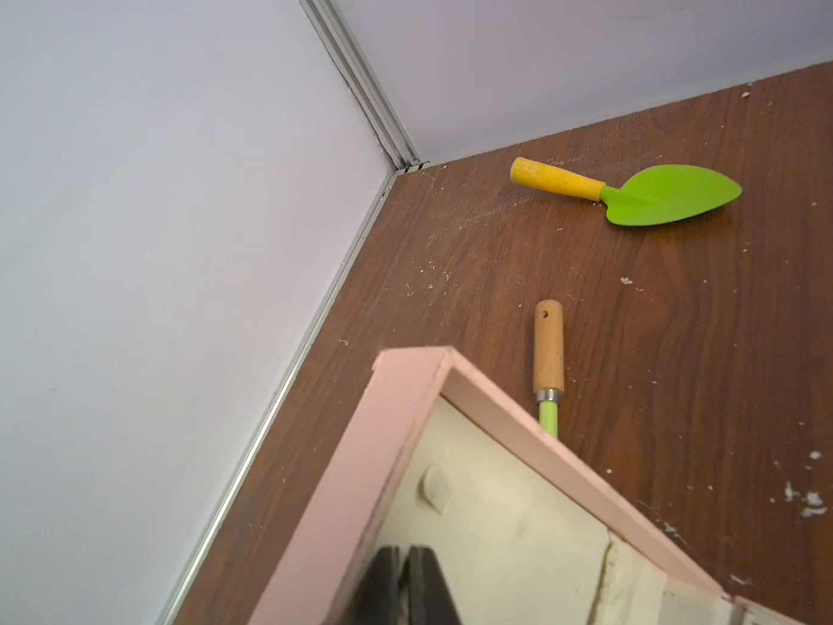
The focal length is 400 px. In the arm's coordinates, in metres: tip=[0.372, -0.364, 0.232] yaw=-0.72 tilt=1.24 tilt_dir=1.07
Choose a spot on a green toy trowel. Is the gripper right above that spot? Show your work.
Green toy trowel: pixel (667, 194)
Where the gripper would land: (398, 550)
Gap right in the picture ≈ 0.150 m
Gap up in the picture ≈ 0.291 m
Picture right, in the arm's axes = (cos(yaw), sin(yaw)) = (cos(-0.72), sin(-0.72)) = (0.752, -0.659)
Picture up, in the arm's axes = (-sin(yaw), cos(yaw)) = (0.659, 0.752)
Move = gap right * picture right + gap up * picture up = 0.150 * (0.752, -0.659) + 0.291 * (0.659, 0.752) = (0.305, 0.120) m
New position = tip + move = (0.372, -0.364) + (0.305, 0.120) = (0.677, -0.244) m
Length of the move = sqrt(0.305^2 + 0.120^2) = 0.328 m
Lined up (within 0.02 m)? 0.328 >= 0.02, so no
